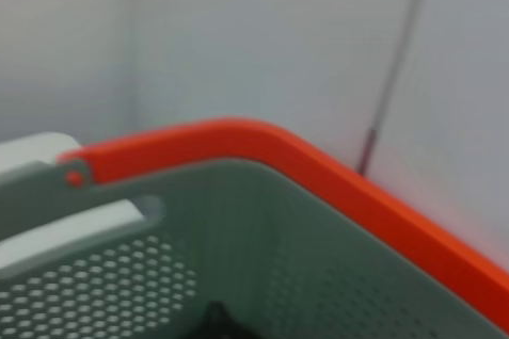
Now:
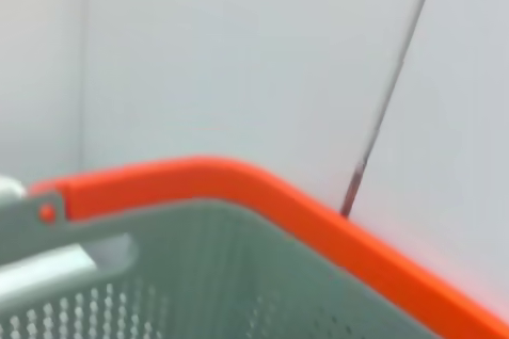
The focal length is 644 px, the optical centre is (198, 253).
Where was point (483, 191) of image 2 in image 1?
[491, 148]
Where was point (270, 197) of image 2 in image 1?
[288, 152]
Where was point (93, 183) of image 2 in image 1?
[113, 147]
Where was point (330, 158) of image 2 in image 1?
[349, 109]
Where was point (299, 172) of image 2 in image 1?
[321, 122]
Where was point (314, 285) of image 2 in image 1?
[329, 237]
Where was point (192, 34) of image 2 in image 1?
out of view
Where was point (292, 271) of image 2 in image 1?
[310, 223]
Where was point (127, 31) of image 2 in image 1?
out of view
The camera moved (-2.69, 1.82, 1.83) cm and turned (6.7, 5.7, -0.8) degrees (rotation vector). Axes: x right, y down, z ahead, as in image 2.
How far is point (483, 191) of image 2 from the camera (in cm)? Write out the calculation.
In image 1: (491, 148)
Lens distortion: small
Without the rotation = (491, 148) rotated by (-6.7, -5.7, 0.8) degrees = (415, 230)
Shift in x = 415 - 483 = -68 px
Pixels from centre = 415 - 198 = 217 px
Depth = (focal length × move right - pixels from centre × move ahead) / shift = (644 × (-2.69) - 217 × 1.83) / (-68) = (-1732.36 - 397.11) / (-68) = -2129.47 / (-68) = 31.3 cm
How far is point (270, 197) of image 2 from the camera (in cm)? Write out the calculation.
In image 1: (288, 152)
Lens distortion: small
Without the rotation = (288, 152) rotated by (-6.7, -5.7, 0.8) degrees = (224, 230)
Shift in x = 224 - 270 = -46 px
Pixels from centre = 224 - 198 = 26 px
Depth = (focal length × move right - pixels from centre × move ahead) / shift = (644 × (-2.69) - 26 × 1.83) / (-46) = (-1732.36 - 47.58) / (-46) = -1779.94 / (-46) = 38.7 cm
